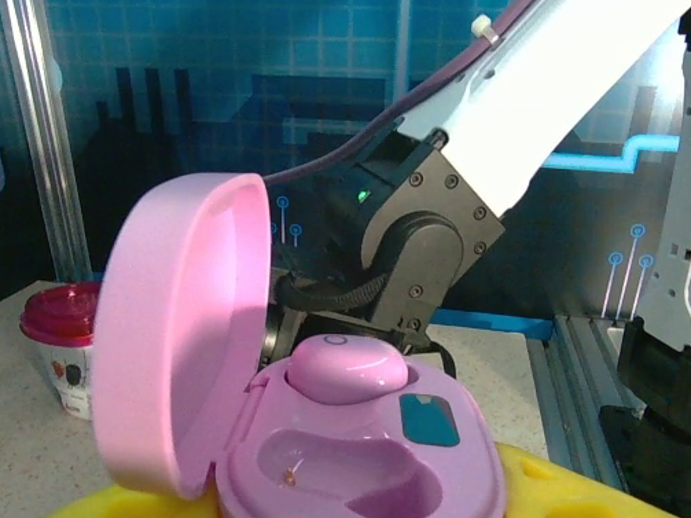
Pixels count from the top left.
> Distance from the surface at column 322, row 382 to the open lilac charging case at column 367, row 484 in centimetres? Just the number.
1.8
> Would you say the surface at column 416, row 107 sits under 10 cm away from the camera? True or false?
False.
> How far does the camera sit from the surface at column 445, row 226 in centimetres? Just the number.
23.3
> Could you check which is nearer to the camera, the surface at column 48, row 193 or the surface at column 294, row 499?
surface at column 294, row 499
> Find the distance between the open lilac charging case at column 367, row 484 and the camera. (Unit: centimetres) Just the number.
7.3
